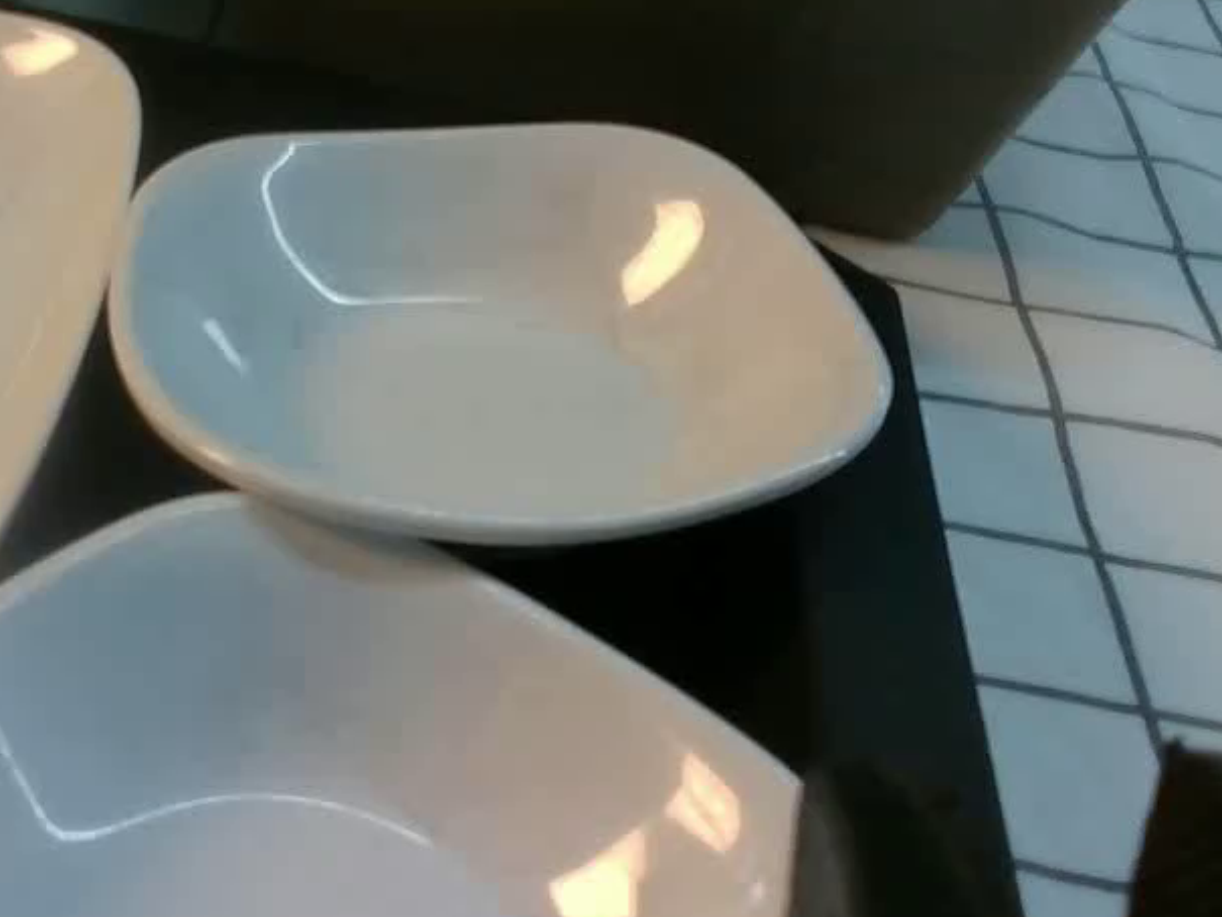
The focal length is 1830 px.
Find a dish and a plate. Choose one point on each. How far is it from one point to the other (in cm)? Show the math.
Dish: pixel (503, 334), depth ≈ 37.6 cm
Plate: pixel (279, 833), depth ≈ 27.4 cm
Difference in the image plane ≈ 8.9 cm
Depth difference = 37.6 - 27.4 = 10.2 cm
Distance = sqrt(difference in the image plane^2 + depth difference^2) = sqrt(8.9^2 + 10.2^2) = 13.5 cm
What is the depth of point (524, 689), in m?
0.28
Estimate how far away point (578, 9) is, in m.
0.41
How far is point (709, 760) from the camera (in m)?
0.27
